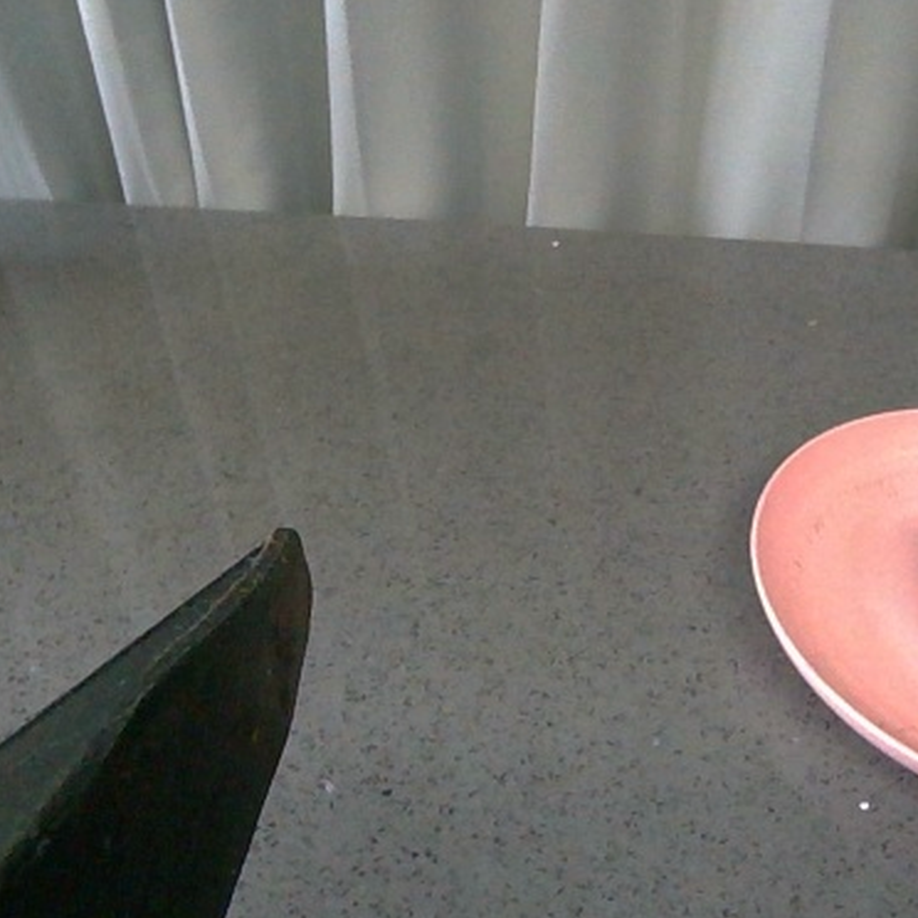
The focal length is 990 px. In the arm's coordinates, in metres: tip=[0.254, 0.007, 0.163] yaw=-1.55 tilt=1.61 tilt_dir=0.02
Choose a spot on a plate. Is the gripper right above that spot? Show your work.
Plate: pixel (862, 512)
Where the gripper would land: below the picture
Offset right in the picture ≈ 0.121 m
Offset up in the picture ≈ 0.301 m
Picture right, in the arm's axes = (cos(yaw), sin(yaw)) = (cos(-1.55), sin(-1.55)) = (0.021, -1.000)
Picture up, in the arm's axes = (-sin(yaw), cos(yaw)) = (1.000, 0.021)
Move = offset right × picture right + offset up × picture up = 0.121 × (0.021, -1.000) + 0.301 × (1.000, 0.021) = (0.304, -0.115) m
Target = tip + move = (0.254, 0.007) + (0.304, -0.115) = (0.558, -0.108) m
Length of the move = √(0.304² + (-0.115)²) = 0.325 m
Lined up (within 0.02 m)? 0.325 ≥ 0.02, so no
